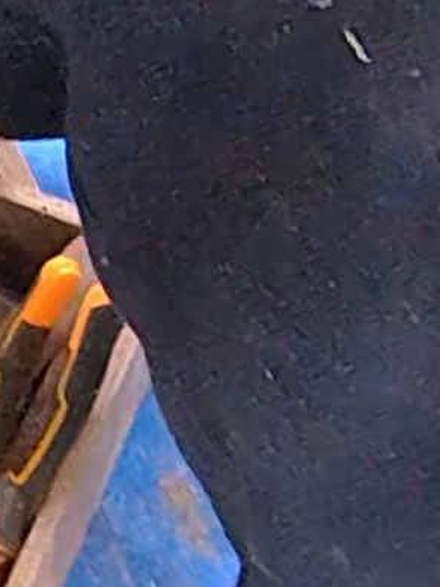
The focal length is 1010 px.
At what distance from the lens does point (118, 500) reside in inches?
20.27

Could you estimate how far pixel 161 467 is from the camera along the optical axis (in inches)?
20.59

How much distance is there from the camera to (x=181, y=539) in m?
0.51

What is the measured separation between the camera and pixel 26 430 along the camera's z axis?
447 millimetres

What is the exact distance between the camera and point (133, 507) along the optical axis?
1.690 ft

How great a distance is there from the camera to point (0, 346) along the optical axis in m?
0.45

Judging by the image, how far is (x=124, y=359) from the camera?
0.45 meters

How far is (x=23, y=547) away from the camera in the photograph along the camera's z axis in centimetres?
42.1

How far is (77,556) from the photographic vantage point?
0.50 metres
